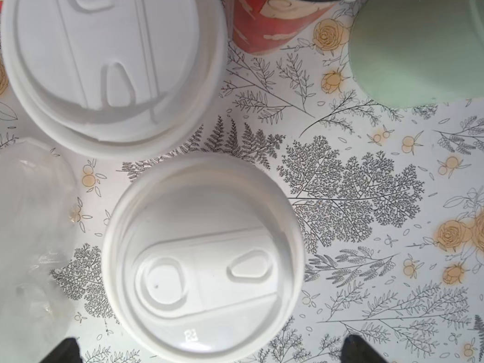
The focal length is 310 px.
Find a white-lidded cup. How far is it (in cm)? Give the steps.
Position in the image: (113, 20)
Opposite edges: (2, 34), (226, 34)
Size in pixels = 226 - 2 = 224 px
Real size: about 8.3 cm
Distance from the camera = focal length * real size / size in pixels = 310 * 8.3 / 224 = 11.5 cm
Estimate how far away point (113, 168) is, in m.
0.300
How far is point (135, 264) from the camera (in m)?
0.124
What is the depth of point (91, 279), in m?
0.314
